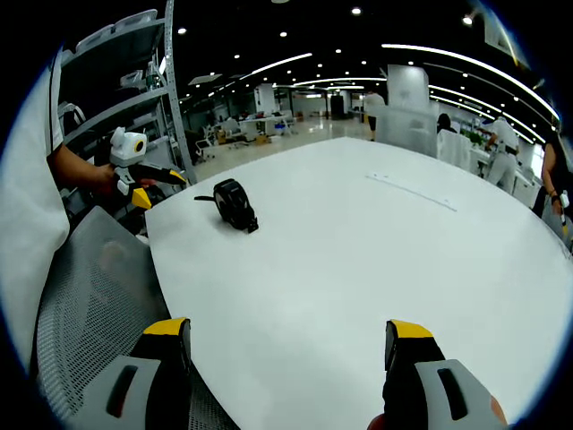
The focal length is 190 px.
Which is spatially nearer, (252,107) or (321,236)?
(321,236)

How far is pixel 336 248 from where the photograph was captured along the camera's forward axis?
284 millimetres

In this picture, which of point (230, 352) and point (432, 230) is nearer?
point (230, 352)

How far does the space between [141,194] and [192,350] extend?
253 mm

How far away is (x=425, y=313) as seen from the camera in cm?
17.2

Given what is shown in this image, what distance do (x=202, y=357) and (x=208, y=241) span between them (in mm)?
214

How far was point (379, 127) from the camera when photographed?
1052mm

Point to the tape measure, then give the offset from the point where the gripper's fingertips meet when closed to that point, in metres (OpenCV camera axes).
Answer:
(235, 203), offset (-0.100, -0.103, 0.202)

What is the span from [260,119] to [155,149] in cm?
386.5

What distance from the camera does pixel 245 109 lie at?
5.263 meters

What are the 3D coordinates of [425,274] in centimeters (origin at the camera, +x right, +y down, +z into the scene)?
(19.8, 6.9, 21.7)

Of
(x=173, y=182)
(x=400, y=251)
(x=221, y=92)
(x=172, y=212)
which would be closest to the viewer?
(x=400, y=251)

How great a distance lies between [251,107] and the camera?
5.273 m

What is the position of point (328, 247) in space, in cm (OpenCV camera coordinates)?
(6.0, 3.2, 28.7)

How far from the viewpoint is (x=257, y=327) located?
0.193 m

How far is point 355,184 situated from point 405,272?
279mm

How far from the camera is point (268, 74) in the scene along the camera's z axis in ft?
15.069

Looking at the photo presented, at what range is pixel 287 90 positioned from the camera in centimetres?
500.2
